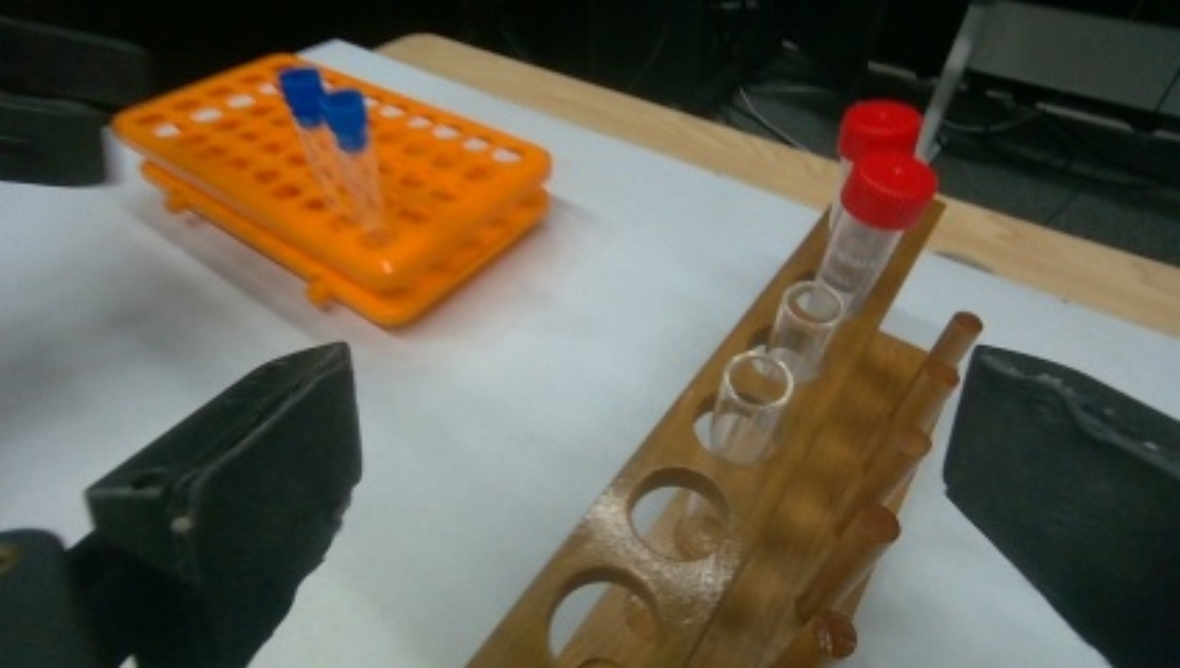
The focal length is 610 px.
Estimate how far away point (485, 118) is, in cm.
44.9
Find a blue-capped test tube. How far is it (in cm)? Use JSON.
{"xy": [346, 112], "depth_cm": 22.2}
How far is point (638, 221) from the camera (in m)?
0.358
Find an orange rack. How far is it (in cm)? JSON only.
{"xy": [210, 132], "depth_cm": 34.4}
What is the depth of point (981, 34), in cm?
133.0
